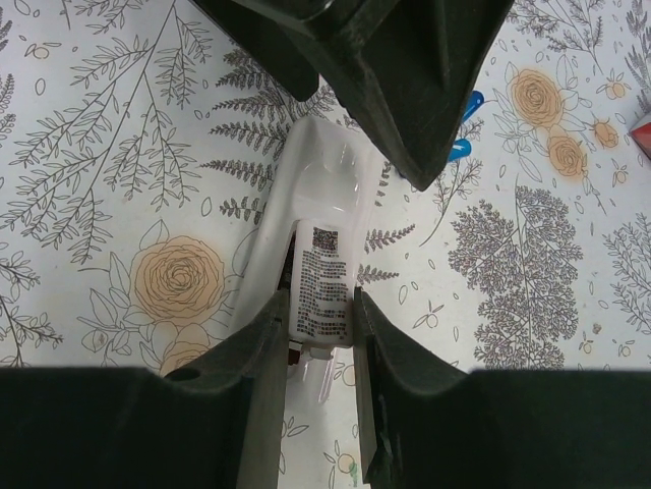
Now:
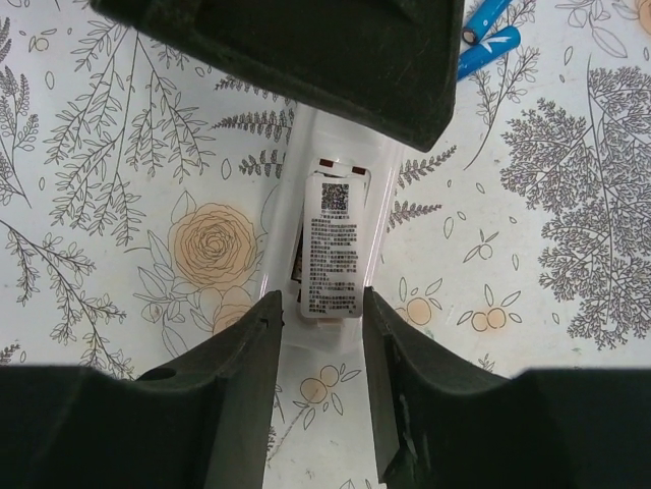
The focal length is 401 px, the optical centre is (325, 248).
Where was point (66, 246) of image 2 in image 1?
[10, 253]
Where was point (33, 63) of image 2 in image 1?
[25, 67]
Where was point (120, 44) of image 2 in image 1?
[125, 73]
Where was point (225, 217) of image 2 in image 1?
[196, 252]
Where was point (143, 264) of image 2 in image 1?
[98, 286]
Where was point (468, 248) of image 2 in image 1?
[418, 315]
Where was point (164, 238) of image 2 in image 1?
[127, 263]
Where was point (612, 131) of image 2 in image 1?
[532, 236]
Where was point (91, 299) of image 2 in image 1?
[24, 316]
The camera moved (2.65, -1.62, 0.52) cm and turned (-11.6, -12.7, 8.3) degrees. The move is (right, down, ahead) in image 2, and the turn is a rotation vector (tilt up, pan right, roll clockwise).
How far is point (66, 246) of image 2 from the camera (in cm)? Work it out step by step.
Same point in image 1: (10, 253)
Lens distortion: small
Corrected for the turn = (10, 253) rotated by (11.6, 12.7, -8.3) degrees = (130, 210)
Shift in x = 130 − 66 = 64 px
Pixels from centre = 130 − 325 = -195 px
Depth = (focal length × move right − pixels from centre × move ahead) / shift = (401 × 2.65 − (-195) × 0.52) / 64 = (1062.65 − (-101.4)) / 64 = 1164.05 / 64 = 18.2 cm
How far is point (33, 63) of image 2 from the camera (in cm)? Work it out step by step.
Same point in image 1: (25, 67)
Lens distortion: small
Corrected for the turn = (25, 67) rotated by (11.6, 12.7, -8.3) degrees = (98, 32)
Shift in x = 98 − 33 = 65 px
Pixels from centre = 98 − 325 = -227 px
Depth = (focal length × move right − pixels from centre × move ahead) / shift = (401 × 2.65 − (-227) × 0.52) / 65 = (1062.65 − (-118.04)) / 65 = 1180.69 / 65 = 18.2 cm
